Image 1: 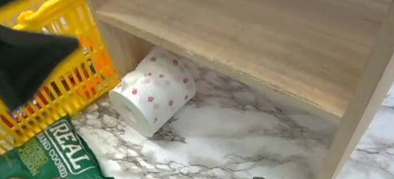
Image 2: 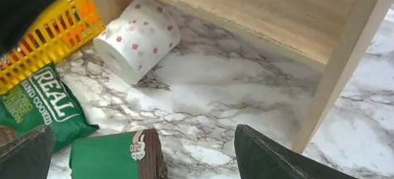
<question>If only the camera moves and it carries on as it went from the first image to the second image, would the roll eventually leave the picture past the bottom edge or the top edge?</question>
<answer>the top edge</answer>
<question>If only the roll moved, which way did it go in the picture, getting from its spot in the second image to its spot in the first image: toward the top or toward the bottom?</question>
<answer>toward the bottom</answer>
